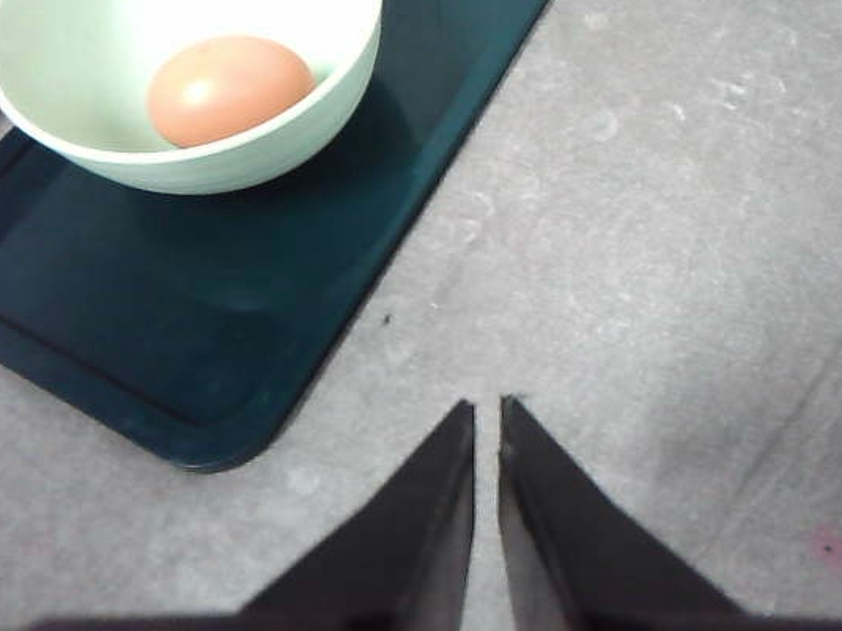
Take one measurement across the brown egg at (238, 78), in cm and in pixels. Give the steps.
Real size ~ 5.8 cm
Edges: (149, 117), (297, 54)
Size in the image = sqrt((297 - 149)**2 + (117 - 54)**2) = 161 px
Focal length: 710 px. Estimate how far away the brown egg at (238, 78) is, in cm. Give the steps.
Distance = focal length * real size / size in the image = 710 * 5.8 / 161 = 25.6 cm
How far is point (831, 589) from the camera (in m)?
0.213
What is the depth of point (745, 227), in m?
0.267
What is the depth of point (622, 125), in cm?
28.8
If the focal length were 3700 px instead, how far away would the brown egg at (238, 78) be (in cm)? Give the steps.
Distance = focal length * real size / size in the image = 3700 * 5.8 / 161 = 133.3 cm
